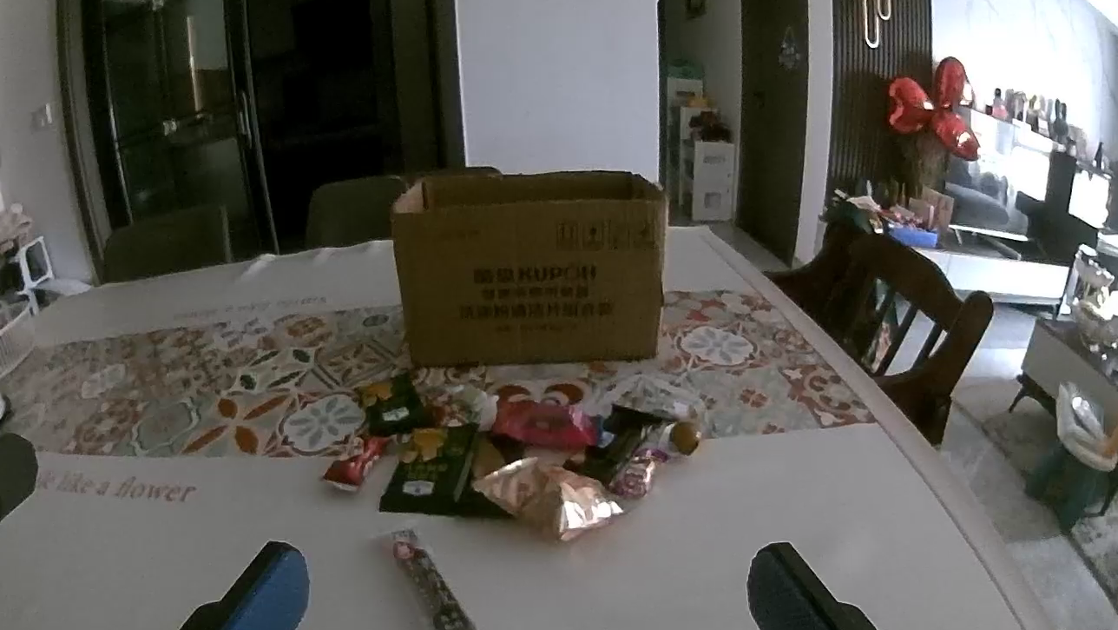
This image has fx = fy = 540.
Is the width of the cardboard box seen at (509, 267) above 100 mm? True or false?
True.
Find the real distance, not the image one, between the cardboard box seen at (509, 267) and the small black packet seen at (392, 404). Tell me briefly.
roughly 149 mm
